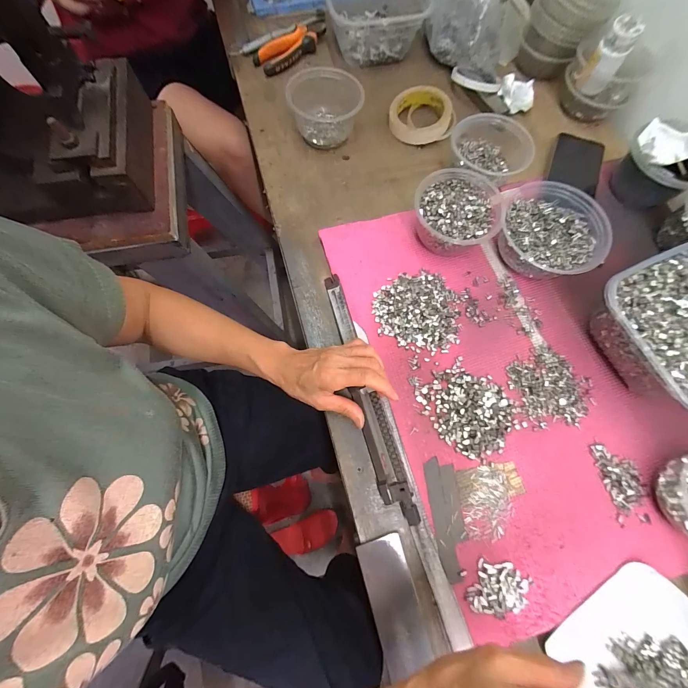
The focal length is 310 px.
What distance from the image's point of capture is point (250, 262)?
1168mm

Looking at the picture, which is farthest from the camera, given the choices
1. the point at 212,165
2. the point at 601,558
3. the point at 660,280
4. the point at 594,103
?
the point at 212,165

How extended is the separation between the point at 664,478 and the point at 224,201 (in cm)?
93.7

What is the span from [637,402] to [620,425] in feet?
0.12

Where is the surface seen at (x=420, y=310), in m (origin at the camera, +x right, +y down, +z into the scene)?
(0.101, -0.044, 0.412)

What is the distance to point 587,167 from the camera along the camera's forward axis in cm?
63.9

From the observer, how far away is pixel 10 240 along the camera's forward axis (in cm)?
22.6

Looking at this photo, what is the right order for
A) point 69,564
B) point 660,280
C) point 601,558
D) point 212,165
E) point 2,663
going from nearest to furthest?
point 2,663 → point 69,564 → point 601,558 → point 660,280 → point 212,165

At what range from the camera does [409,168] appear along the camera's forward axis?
0.50 meters

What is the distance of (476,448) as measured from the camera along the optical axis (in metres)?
0.37

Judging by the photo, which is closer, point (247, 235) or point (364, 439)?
point (364, 439)

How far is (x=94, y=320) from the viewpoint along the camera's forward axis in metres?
0.29

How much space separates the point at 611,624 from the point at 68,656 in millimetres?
480

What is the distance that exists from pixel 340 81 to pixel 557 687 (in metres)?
0.71

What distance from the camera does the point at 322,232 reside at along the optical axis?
17.66 inches

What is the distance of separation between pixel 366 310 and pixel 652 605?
0.44m

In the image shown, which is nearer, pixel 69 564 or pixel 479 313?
pixel 69 564

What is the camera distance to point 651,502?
355mm

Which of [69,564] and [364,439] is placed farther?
[364,439]

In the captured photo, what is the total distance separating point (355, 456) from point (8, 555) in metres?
0.29

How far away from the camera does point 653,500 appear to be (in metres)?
0.35

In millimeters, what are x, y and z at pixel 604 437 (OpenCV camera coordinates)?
(312, 112, 376)

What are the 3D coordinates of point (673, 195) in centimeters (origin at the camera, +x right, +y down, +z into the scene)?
(47.3, -21.3, 45.0)
